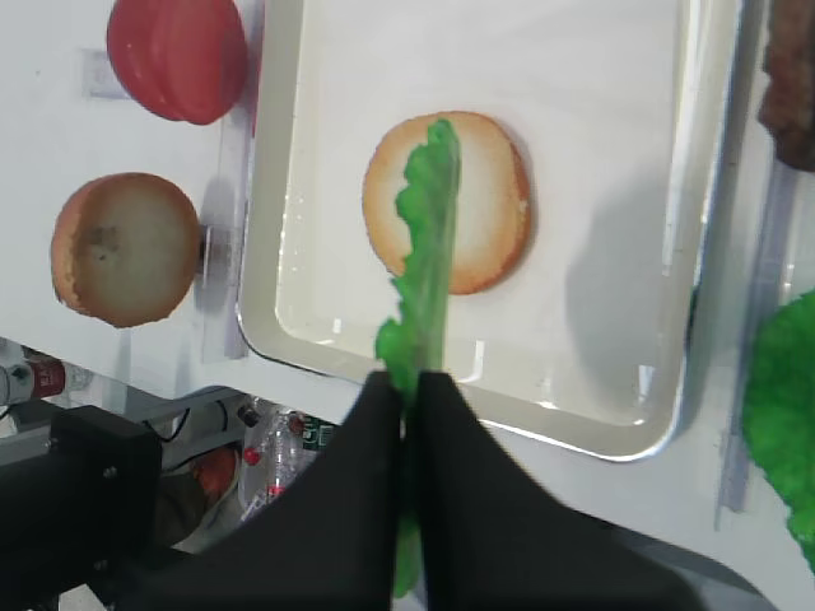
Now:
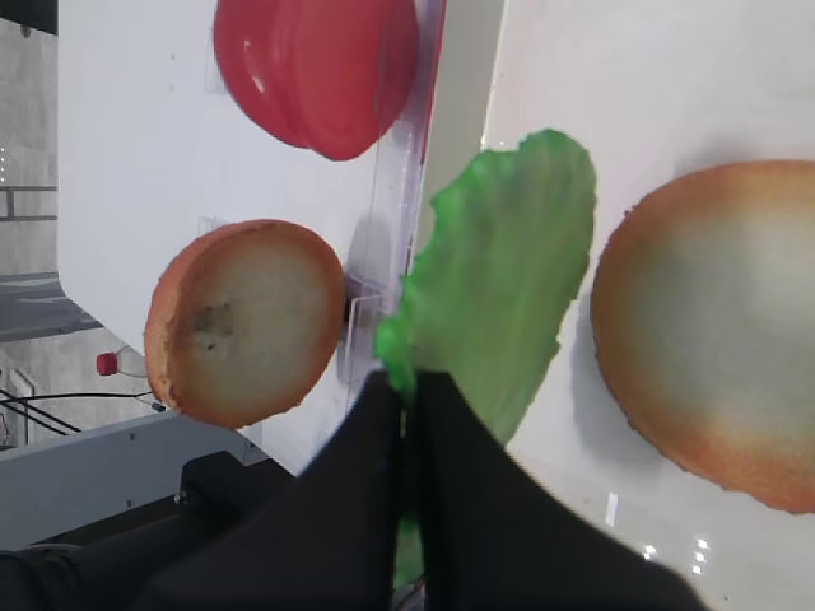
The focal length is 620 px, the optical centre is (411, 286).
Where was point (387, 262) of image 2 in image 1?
[232, 210]
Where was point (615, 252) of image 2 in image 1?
[372, 171]
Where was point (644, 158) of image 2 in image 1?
[388, 122]
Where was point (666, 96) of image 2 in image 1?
[396, 86]
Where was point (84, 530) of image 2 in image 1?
out of view
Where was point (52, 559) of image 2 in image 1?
out of view
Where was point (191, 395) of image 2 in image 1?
[88, 291]
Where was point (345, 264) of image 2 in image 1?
[199, 215]
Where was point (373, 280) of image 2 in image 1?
[221, 224]
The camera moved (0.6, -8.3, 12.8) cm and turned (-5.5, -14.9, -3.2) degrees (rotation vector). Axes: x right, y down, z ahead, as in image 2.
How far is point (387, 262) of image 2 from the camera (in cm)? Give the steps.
Match in image 1: (232, 210)
Lens distortion: small
With the camera's turn undone = (232, 210) rotated by (5.5, 14.9, 3.2) degrees = (402, 147)
Disparity in y = 147 - 262 = -115 px
Pixels from centre = 147 - 286 = -139 px
Depth = (focal length * move down - pixels from centre * move ahead) / disparity = (620 * (-8.3) - (-139) * 12.8) / (-115) = (-5146 - (-1779.2)) / (-115) = -3366.8 / (-115) = 29.3 cm
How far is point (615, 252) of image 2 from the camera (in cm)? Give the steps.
Match in image 1: (372, 171)
Lens distortion: small
With the camera's turn undone = (372, 171) rotated by (5.5, 14.9, 3.2) degrees = (545, 107)
Disparity in y = 107 - 252 = -145 px
Pixels from centre = 107 - 286 = -179 px
Depth = (focal length * move down - pixels from centre * move ahead) / disparity = (620 * (-8.3) - (-179) * 12.8) / (-145) = (-5146 - (-2291.2)) / (-145) = -2854.8 / (-145) = 19.7 cm
